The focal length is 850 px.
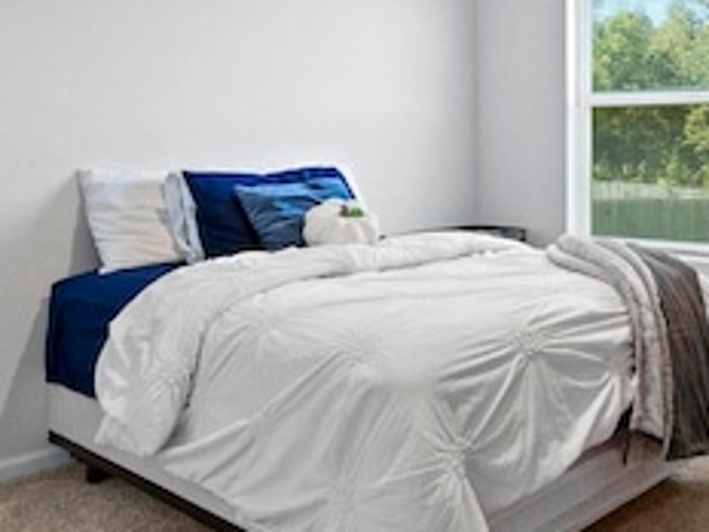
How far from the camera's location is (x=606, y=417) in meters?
2.21

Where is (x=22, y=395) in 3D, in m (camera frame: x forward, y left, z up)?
(3.35, 1.06, -0.40)

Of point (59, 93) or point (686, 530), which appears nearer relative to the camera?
point (686, 530)

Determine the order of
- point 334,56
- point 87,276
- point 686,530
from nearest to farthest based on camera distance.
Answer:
point 686,530
point 87,276
point 334,56

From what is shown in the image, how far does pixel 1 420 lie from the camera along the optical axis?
3326 mm

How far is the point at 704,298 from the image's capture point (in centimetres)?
253

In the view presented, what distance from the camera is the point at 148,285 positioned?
9.64 feet

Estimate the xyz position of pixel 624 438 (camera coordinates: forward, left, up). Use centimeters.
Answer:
(238, -76, -48)

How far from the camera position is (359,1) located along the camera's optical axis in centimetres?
402

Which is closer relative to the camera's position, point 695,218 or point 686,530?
point 686,530

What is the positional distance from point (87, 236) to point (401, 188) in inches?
59.4

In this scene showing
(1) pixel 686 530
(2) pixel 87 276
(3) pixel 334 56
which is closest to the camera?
(1) pixel 686 530

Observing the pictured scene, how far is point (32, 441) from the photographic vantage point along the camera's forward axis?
11.1 ft

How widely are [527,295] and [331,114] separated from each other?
1.92 meters

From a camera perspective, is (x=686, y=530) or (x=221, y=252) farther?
(x=221, y=252)

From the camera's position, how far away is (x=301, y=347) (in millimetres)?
2109

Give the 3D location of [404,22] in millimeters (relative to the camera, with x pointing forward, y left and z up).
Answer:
(4220, -256, 1223)

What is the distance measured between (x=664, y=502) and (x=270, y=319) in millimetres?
1346

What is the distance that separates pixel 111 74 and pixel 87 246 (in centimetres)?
63

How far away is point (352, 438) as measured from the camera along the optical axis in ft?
6.25

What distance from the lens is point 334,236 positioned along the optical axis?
3236mm

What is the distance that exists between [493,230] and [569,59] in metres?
0.97

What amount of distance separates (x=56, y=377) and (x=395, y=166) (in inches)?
68.5
